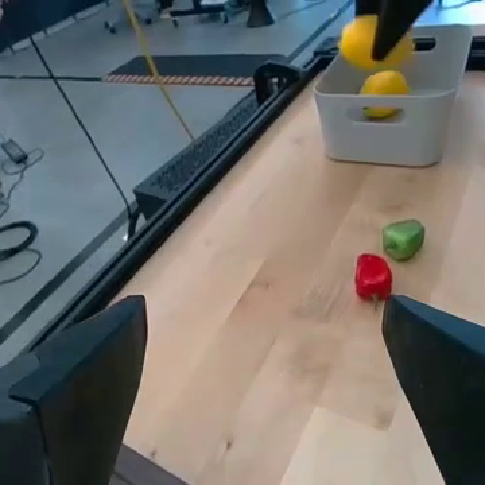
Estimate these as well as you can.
Prompt: Is the green pepper seen at column 402, row 233 too wide for gripper fingers that max out at 6.3cm?
(A) No
(B) Yes
Response: (A)

Prompt: Is the 6cm finger gap wide enough to fit the red pepper seen at column 372, row 267?
(A) No
(B) Yes
Response: (B)

Prompt: Relative to the photo, should the green pepper seen at column 402, row 233 be pushed down or up so it arrives at the yellow fruit seen at column 360, row 31?
(A) down
(B) up
Response: (B)

Prompt: Relative to the photo, should the yellow fruit seen at column 360, row 31 be pushed down or up so it arrives at the red pepper seen at column 372, row 267?
(A) down
(B) up
Response: (A)

Prompt: hey, quick one: which side does the yellow fruit seen at column 360, row 31 need to scoot toward to be centred horizontally in the picture?
(A) right
(B) left
Response: (B)

Prompt: which way should the red pepper seen at column 372, row 267 move sideways to be horizontally centered in the image? select one please.
(A) left
(B) right
Response: (A)

